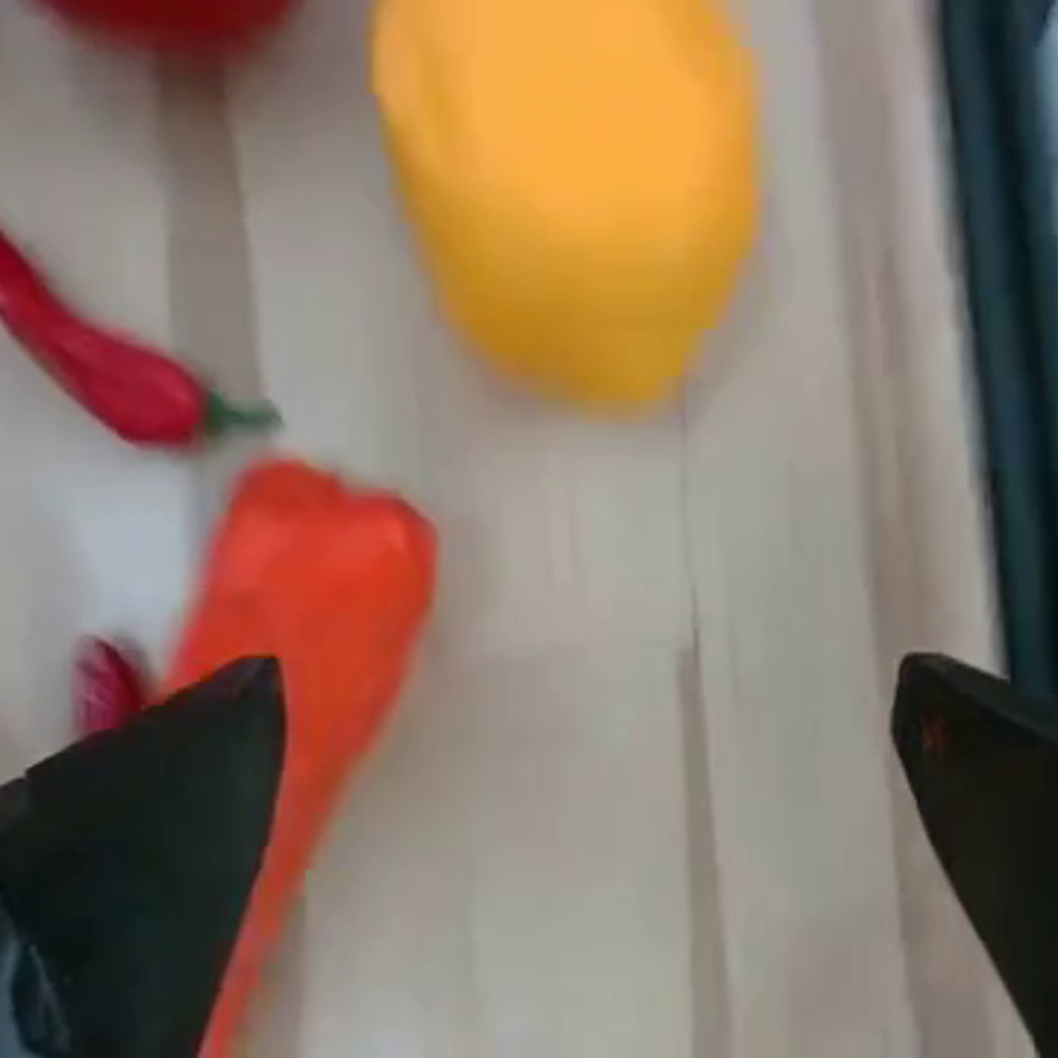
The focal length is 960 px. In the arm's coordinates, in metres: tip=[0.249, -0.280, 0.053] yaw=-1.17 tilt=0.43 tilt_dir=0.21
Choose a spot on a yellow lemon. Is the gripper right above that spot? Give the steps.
Yellow lemon: at (565, 177)
Going straight down, the gripper lands at: (534, 672)
Offset right in the picture ~ -0.001 m
Offset up in the picture ~ 0.068 m
Picture right, in the arm's axes = (cos(yaw), sin(yaw)) = (cos(-1.17), sin(-1.17)) = (0.390, -0.921)
Picture up, in the arm's axes = (-sin(yaw), cos(yaw)) = (0.921, 0.390)
Move = offset right * picture right + offset up * picture up = -0.001 * (0.390, -0.921) + 0.068 * (0.921, 0.390) = (0.062, 0.027) m
Goal = tip + move = (0.249, -0.280) + (0.062, 0.027) = (0.311, -0.253) m
Distance to move = sqrt(0.062**2 + 0.027**2) = 0.068 m
Lined up (within 0.02 m)? 0.068 >= 0.02, so no
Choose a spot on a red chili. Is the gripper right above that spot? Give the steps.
Red chili: at (98, 351)
Going straight down, the gripper lands at: (534, 672)
Offset right in the picture ~ -0.073 m
Offset up in the picture ~ 0.055 m
Picture right, in the arm's axes = (cos(yaw), sin(yaw)) = (cos(-1.17), sin(-1.17)) = (0.390, -0.921)
Picture up, in the arm's axes = (-sin(yaw), cos(yaw)) = (0.921, 0.390)
Move = offset right * picture right + offset up * picture up = -0.073 * (0.390, -0.921) + 0.055 * (0.921, 0.390) = (0.022, 0.089) m
Goal = tip + move = (0.249, -0.280) + (0.022, 0.089) = (0.271, -0.191) m
Distance to move = sqrt(0.022**2 + 0.089**2) = 0.092 m
Lined up (within 0.02 m)? 0.092 >= 0.02, so no
